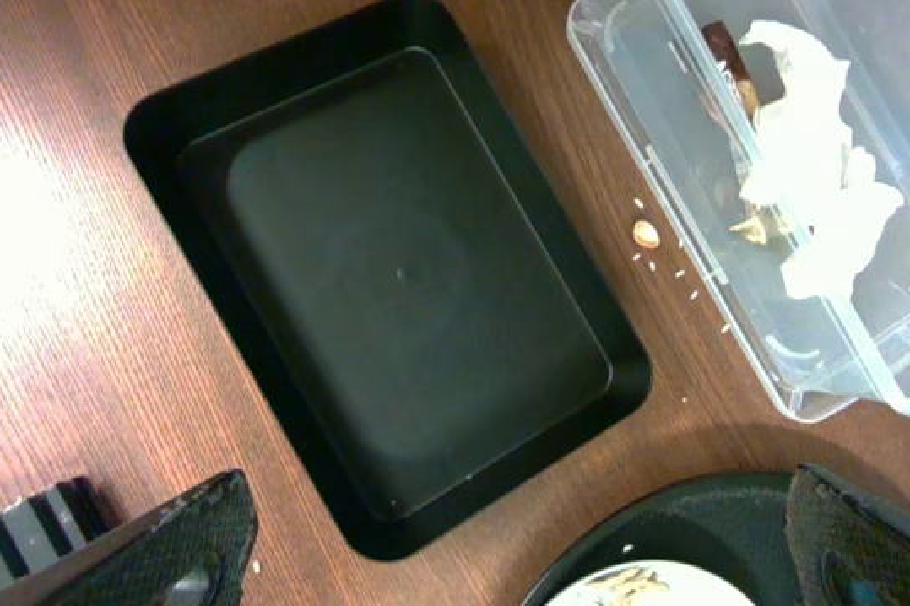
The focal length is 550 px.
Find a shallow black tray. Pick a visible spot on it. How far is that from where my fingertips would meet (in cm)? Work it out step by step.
Where the fingertips would meet: pixel (519, 496), depth ≈ 9.5 cm
Shallow black tray: pixel (416, 304), depth ≈ 33.0 cm
Ahead = object depth - fingertip depth = 33.0 - 9.5 = 23.5 cm
Right of the fingertips ≈ -6.5 cm
Down from the fingertips ≈ -3.3 cm
Distance = √(ahead² + right² + down²) = √(23.5² + (-6.5)² + (-3.3)²) = 24.6 cm
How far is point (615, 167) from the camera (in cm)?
36.7
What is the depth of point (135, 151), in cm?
28.9
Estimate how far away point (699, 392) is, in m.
0.360
